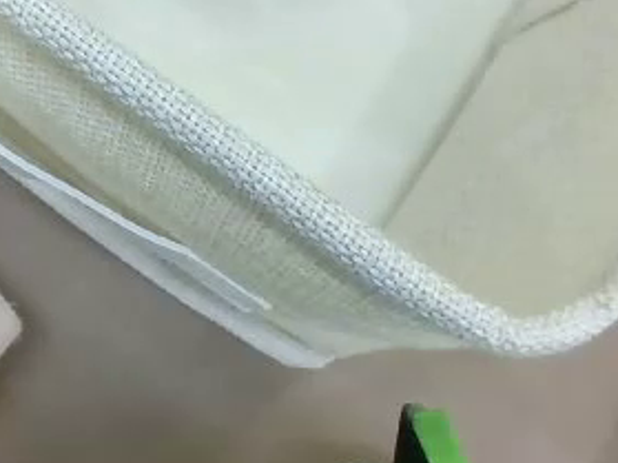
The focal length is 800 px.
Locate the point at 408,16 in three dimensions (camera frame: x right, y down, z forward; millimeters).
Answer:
(38, -78, 288)

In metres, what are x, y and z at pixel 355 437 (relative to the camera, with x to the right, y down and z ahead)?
(0.017, 0.069, 0.266)

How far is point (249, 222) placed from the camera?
137 mm

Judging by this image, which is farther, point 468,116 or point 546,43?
point 468,116

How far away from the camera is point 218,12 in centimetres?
26.7

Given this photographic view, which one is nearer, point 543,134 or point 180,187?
point 180,187

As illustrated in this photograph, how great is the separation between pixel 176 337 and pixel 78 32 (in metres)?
0.153

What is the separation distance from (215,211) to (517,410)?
185 mm

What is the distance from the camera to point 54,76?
12.7cm

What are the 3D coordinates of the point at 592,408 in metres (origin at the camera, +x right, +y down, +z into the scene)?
(0.112, 0.068, 0.297)

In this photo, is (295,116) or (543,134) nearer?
(543,134)

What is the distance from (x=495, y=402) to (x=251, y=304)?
0.370ft

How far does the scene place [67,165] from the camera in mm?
192

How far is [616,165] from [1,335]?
15.2cm

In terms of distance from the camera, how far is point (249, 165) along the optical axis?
117mm

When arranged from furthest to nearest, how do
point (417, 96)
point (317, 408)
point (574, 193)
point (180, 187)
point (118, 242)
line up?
point (417, 96)
point (317, 408)
point (118, 242)
point (574, 193)
point (180, 187)

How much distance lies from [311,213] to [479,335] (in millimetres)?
33

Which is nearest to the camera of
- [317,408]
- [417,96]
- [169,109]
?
[169,109]

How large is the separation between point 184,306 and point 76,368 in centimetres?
4.0

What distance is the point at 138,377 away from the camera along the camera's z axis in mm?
246

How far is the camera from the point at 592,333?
0.423ft

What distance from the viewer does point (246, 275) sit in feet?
0.590

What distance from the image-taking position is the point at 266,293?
0.190 metres
